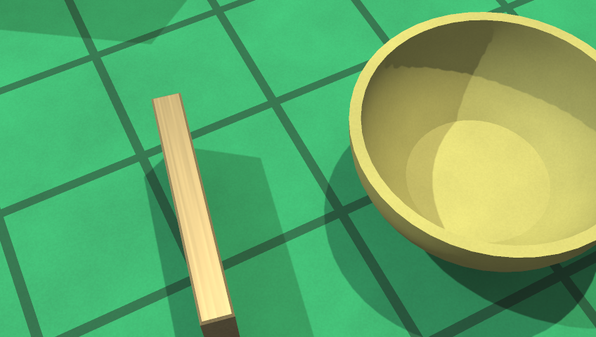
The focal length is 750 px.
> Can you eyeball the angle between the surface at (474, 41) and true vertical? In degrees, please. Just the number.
12
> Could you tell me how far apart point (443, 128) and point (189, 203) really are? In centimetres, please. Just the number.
10.9
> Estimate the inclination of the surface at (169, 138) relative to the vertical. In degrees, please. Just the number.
90
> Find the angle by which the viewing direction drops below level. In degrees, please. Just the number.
58
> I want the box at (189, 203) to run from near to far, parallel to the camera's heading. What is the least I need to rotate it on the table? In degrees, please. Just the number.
14
